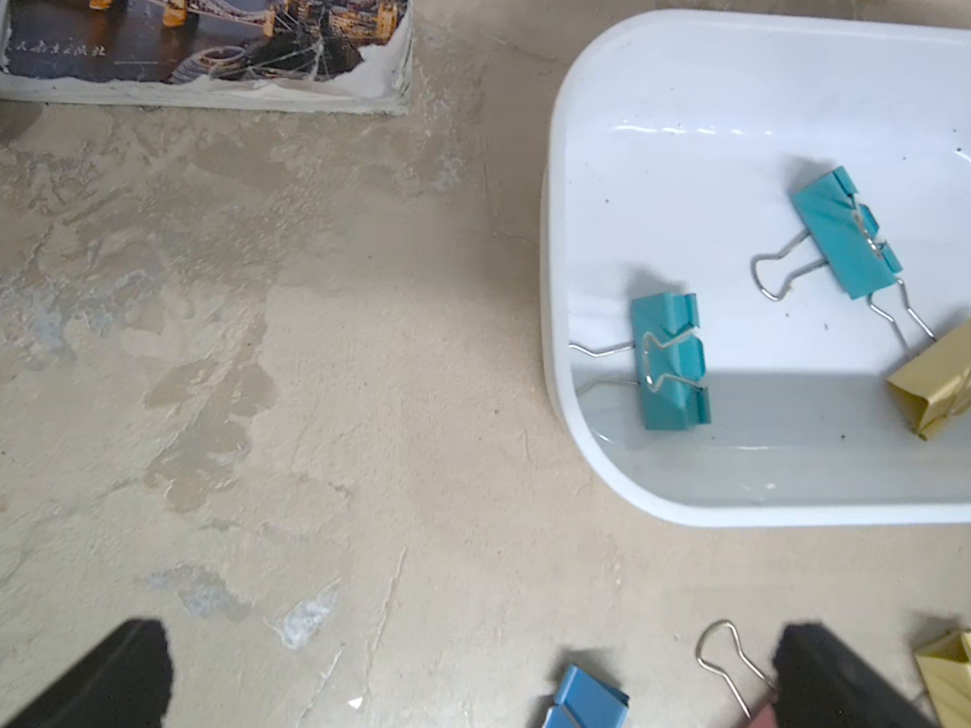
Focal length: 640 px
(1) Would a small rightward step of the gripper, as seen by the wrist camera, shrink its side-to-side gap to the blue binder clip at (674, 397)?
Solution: yes
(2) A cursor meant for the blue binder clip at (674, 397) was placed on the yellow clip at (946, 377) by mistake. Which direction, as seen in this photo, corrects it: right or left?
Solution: left
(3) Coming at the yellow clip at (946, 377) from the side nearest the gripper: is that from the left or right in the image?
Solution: left
